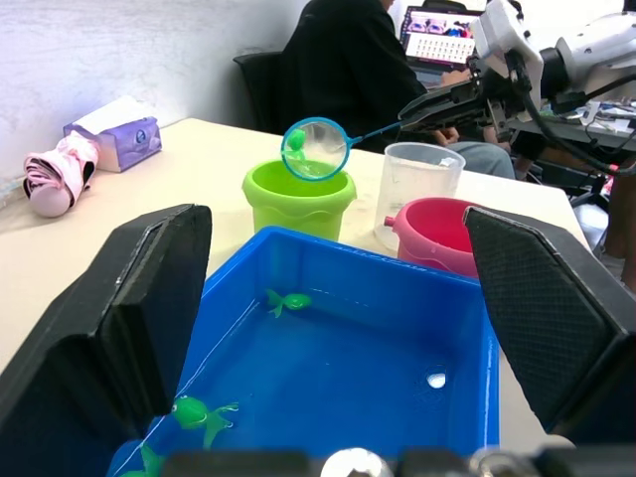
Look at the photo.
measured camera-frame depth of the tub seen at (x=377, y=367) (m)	0.311
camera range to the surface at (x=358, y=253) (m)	0.320
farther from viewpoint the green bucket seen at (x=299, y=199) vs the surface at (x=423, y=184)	surface at (x=423, y=184)
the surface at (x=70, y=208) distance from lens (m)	0.532
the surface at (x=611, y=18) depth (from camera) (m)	0.304
